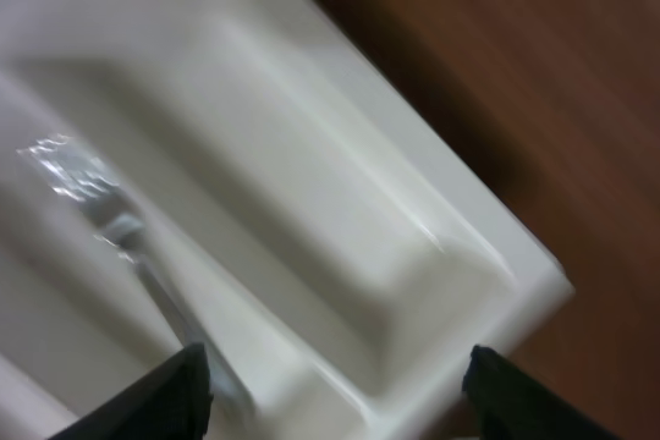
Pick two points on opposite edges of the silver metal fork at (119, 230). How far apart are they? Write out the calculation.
Actual span ≈ 19.0 cm
Endpoints: (46, 138), (250, 395)
Apparent span = √((250 − 46)² + (395 − 138)²) = 328 px
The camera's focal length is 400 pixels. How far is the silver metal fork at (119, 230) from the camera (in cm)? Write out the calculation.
Distance from the camera = focal length × actual span ÷ apparent span = 400 × 19.0 ÷ 328 = 23.2 cm
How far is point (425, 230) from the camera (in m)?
0.24
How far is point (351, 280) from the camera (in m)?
0.24
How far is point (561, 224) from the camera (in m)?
0.25
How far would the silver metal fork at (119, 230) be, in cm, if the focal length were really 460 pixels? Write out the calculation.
Distance from the camera = focal length × actual span ÷ apparent span = 460 × 19.0 ÷ 328 = 26.6 cm
